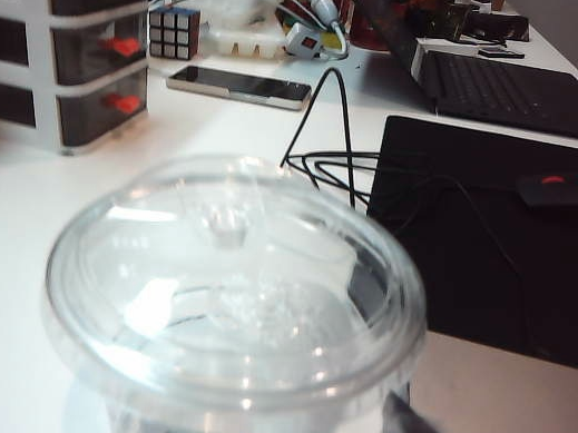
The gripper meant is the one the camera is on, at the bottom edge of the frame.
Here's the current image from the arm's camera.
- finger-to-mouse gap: 389 mm
